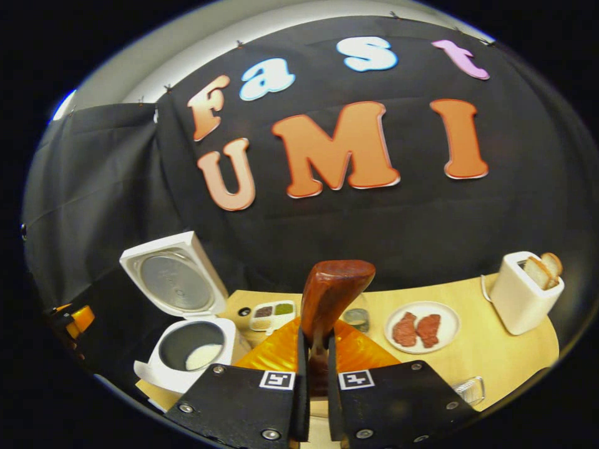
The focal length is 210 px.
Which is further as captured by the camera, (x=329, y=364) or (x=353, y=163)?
(x=353, y=163)

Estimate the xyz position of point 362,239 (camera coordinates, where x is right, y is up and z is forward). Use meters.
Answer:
(0.213, -0.056, 0.652)

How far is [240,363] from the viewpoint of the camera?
7.2 centimetres

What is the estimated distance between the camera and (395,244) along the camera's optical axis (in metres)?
0.612

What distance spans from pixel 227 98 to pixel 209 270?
0.751m

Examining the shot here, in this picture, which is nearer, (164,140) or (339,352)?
(339,352)

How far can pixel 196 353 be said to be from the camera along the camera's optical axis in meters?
0.387

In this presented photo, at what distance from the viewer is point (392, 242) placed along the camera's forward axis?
615mm

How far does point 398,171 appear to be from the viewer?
52.7 cm

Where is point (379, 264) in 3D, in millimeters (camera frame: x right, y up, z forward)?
(282, -160, 661)

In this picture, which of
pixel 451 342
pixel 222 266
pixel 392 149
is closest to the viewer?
pixel 451 342

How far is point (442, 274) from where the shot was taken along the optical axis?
0.570m

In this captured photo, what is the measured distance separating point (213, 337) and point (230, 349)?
0.145m

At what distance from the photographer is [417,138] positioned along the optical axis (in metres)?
0.465

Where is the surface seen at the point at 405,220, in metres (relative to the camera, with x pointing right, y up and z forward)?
(0.335, 0.016, 0.571)

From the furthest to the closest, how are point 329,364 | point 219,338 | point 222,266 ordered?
point 222,266, point 219,338, point 329,364

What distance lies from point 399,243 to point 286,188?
445mm

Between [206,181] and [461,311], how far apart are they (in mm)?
1115

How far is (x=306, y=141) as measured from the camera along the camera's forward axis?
59.2 centimetres

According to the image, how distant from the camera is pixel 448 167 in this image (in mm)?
456

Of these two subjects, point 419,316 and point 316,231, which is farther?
point 316,231

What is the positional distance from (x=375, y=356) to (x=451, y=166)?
24.62 inches

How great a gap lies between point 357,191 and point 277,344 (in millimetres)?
576
